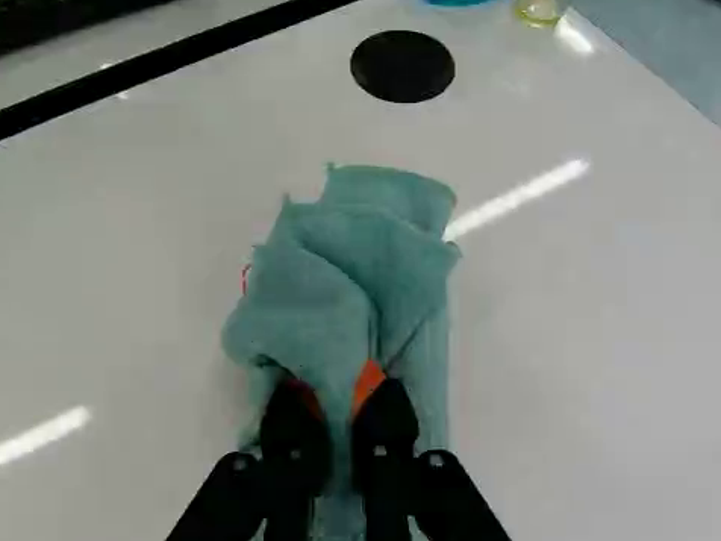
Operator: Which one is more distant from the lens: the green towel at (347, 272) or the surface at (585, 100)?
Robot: the surface at (585, 100)
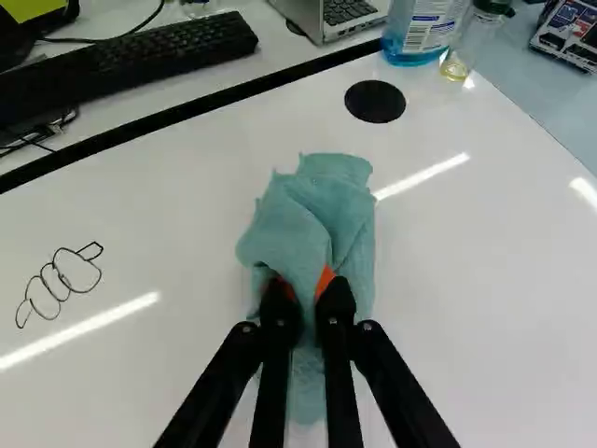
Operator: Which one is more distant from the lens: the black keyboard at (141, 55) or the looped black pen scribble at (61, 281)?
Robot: the black keyboard
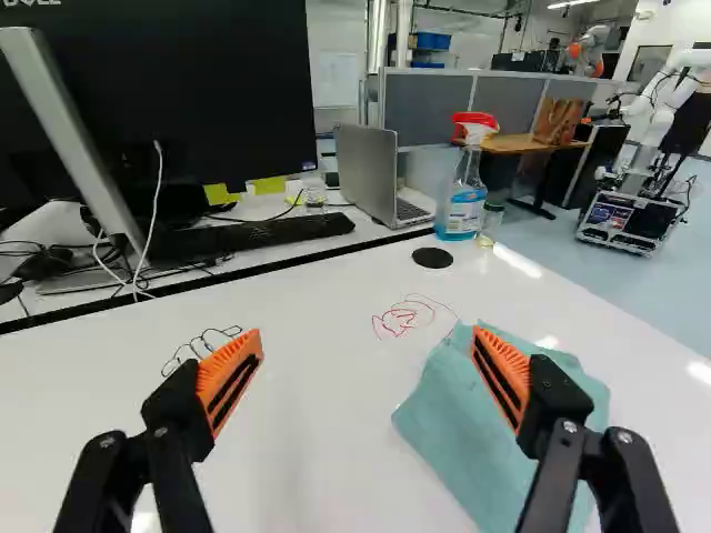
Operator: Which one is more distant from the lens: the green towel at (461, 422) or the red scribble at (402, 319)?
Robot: the red scribble
